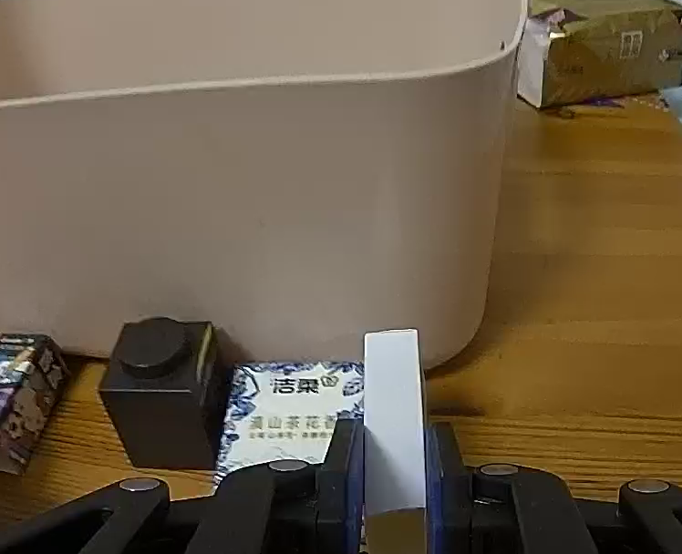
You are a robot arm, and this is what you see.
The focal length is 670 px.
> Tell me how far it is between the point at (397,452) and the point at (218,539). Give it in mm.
About 66 mm.
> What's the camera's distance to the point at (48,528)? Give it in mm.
About 79 mm.
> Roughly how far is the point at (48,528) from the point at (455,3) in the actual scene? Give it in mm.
About 315 mm.
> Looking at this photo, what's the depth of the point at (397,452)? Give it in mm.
About 137 mm.
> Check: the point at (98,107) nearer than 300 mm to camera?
Yes.
